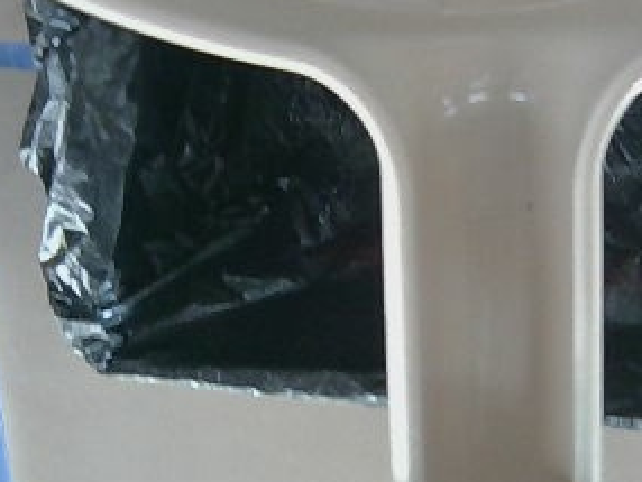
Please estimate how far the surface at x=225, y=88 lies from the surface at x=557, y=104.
Roughly 9.3 inches.
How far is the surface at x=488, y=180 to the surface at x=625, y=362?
Roughly 10.3 inches.
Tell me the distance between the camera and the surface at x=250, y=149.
Roughly 14.4 inches.
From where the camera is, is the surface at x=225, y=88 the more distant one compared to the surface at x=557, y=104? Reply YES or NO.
YES.
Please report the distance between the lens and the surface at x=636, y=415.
Roughly 14.8 inches.
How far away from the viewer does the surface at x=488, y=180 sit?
Roughly 5.4 inches.
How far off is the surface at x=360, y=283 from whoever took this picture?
Roughly 14.6 inches.
